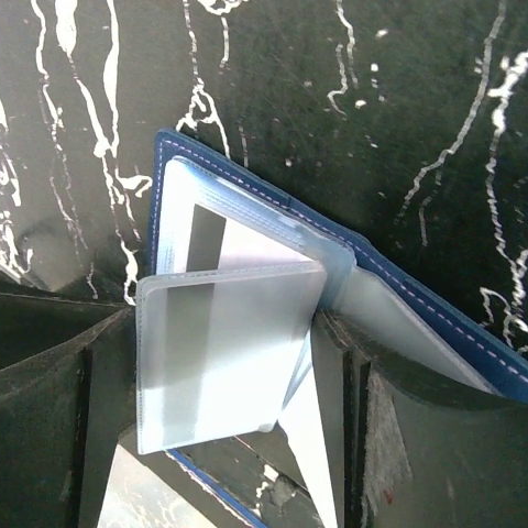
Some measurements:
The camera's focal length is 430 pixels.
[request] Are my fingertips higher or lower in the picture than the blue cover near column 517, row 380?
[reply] higher
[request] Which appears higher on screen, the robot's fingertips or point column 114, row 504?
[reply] the robot's fingertips
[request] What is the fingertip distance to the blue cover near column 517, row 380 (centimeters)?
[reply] 9 cm
